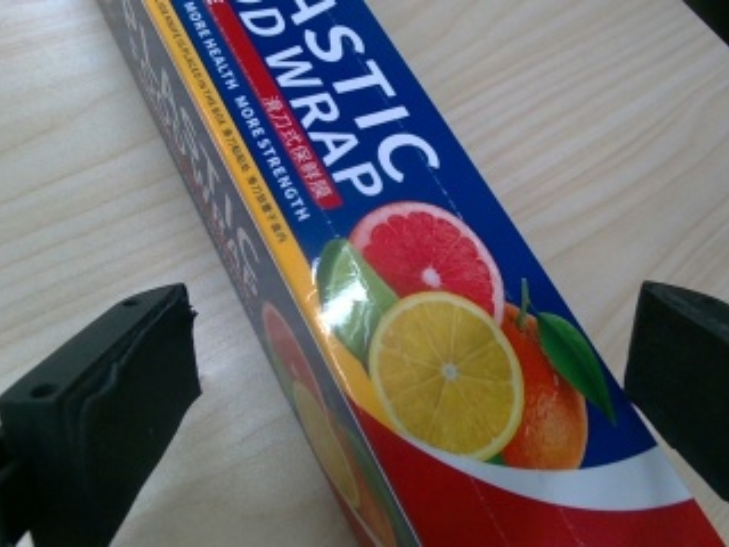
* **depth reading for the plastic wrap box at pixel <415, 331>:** 96 mm
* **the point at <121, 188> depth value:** 146 mm
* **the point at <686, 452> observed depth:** 81 mm
